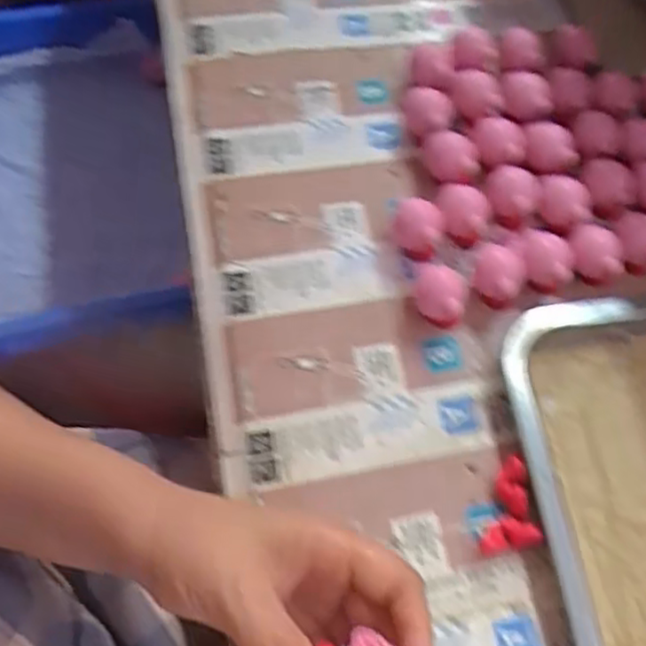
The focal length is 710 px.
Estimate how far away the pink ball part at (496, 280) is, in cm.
40.6
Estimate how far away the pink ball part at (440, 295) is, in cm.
39.9
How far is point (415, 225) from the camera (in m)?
0.403
